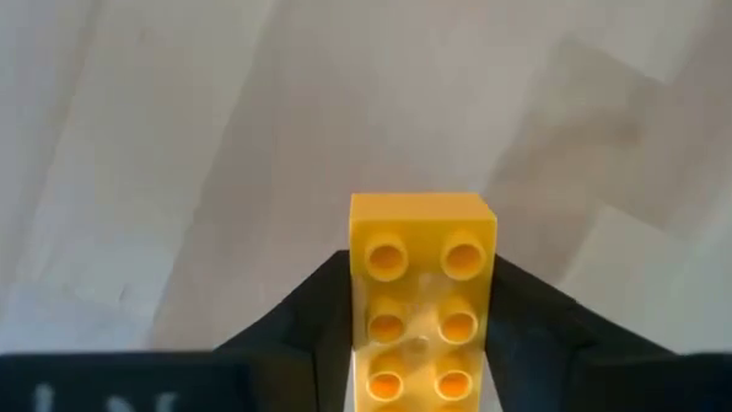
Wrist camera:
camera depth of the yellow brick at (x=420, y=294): 8.7 centimeters
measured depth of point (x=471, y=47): 14.2 centimeters
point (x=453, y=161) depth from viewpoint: 15.0 centimeters
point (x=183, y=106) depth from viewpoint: 13.3 centimeters
